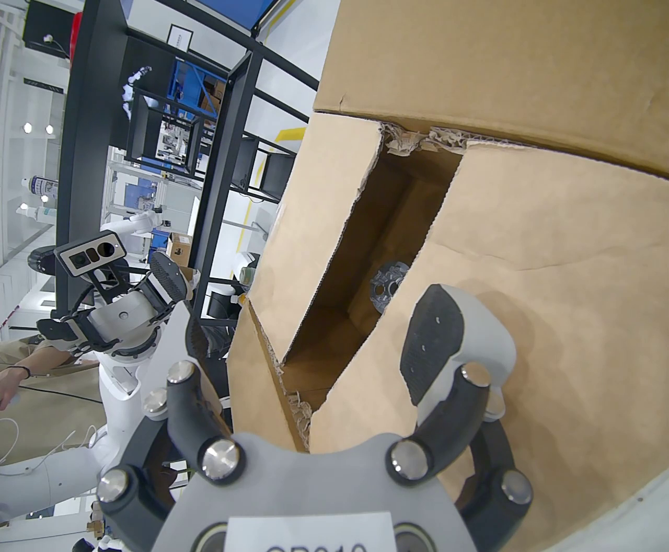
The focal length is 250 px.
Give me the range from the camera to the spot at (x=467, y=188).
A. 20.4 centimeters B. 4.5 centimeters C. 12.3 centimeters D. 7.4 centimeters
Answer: C.
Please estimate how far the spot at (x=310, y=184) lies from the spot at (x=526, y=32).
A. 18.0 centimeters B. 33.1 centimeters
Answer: A.
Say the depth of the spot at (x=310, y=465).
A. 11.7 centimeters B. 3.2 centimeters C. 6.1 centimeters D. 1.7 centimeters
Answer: C.
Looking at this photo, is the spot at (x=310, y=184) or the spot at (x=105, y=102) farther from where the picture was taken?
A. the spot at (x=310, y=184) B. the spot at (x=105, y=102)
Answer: B.
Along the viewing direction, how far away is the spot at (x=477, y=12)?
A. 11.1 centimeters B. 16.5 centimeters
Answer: A.
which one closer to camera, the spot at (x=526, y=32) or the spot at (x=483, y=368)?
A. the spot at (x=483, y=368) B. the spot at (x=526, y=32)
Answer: A.
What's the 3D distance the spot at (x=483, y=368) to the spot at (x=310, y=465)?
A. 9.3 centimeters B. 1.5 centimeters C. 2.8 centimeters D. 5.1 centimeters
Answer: D.
